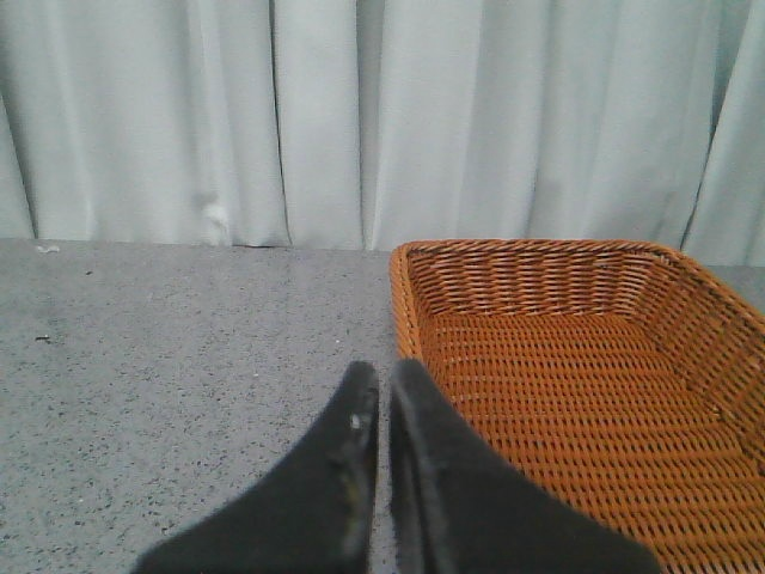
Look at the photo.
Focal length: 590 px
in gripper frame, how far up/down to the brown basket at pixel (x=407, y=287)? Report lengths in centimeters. Shift 8.8 centimeters down.
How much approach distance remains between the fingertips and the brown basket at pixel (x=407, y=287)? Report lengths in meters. 0.282 meters in the pointing direction.
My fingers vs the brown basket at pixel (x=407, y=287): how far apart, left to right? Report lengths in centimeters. 2.1 centimeters right.
